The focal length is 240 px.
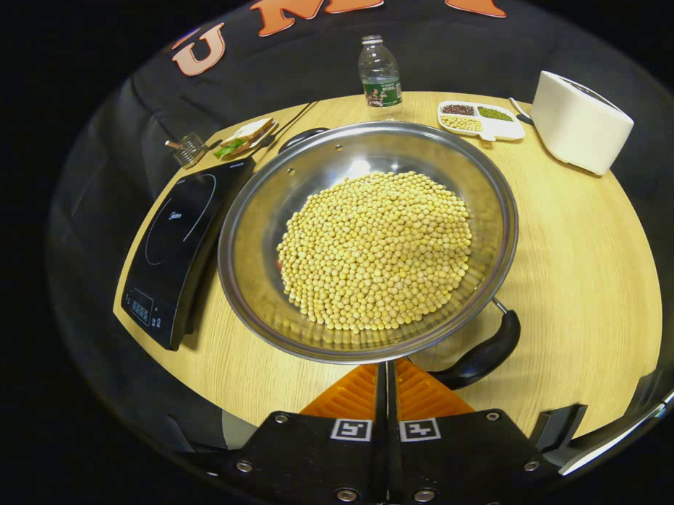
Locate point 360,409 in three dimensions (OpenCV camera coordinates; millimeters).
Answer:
(6, 77, 79)

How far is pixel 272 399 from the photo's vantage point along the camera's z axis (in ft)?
0.621

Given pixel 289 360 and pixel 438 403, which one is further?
pixel 289 360

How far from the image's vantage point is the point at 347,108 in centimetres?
46.6

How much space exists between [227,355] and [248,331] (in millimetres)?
49

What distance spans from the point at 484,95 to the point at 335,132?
1.689ft

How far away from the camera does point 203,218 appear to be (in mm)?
295

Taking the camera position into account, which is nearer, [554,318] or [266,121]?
[554,318]

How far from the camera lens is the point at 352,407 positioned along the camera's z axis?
8.1cm

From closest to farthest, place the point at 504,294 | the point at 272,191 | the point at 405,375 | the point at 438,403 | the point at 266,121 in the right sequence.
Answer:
the point at 438,403, the point at 405,375, the point at 504,294, the point at 272,191, the point at 266,121

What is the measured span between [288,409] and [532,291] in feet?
0.896

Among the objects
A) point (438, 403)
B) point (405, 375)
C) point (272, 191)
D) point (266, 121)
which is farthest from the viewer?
point (266, 121)

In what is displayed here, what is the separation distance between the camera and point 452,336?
0.164 m

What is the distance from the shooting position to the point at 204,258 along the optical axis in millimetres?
279

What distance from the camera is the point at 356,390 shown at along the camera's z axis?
0.314ft

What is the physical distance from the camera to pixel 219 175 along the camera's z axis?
0.345 m

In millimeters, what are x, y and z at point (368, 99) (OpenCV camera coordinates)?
(35, -285, 299)

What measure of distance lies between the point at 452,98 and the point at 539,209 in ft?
1.351

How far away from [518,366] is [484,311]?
2.66 inches

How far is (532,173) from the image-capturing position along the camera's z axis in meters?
0.214

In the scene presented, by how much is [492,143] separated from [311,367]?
1.382 ft

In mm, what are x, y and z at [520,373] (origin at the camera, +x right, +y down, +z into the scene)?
(146, 118, 121)

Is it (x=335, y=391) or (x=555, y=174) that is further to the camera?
(x=555, y=174)
